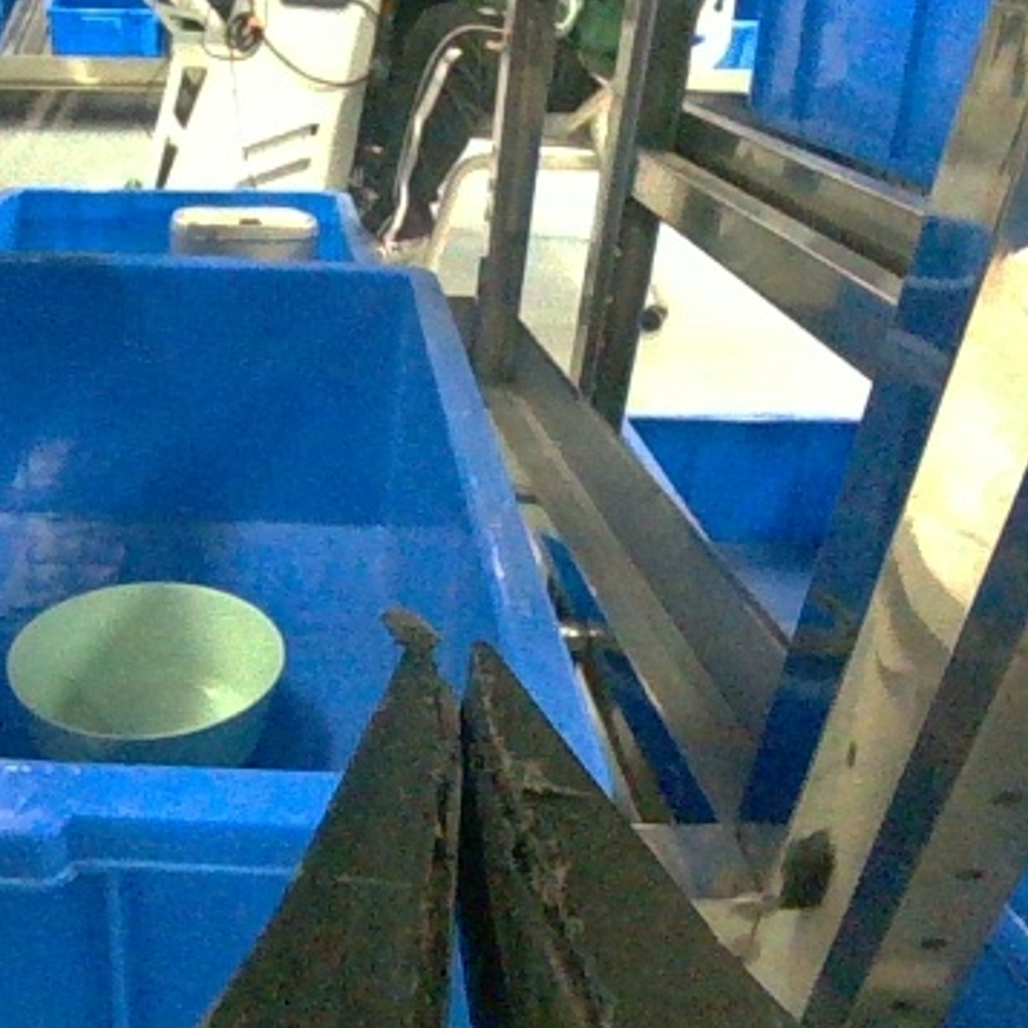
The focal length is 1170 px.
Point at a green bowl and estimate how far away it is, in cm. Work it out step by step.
Position in the image: (131, 675)
Endpoints: (6, 668), (277, 676)
Size in pixels = √((277 − 6)² + (676 − 668)²) = 271 px
Physical size ≈ 11.8 cm
Depth = focal length × physical size ÷ size in pixels = 1170 × 11.8 ÷ 271 = 50.9 cm
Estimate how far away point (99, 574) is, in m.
0.67
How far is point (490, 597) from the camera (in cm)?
33.7
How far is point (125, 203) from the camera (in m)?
1.07
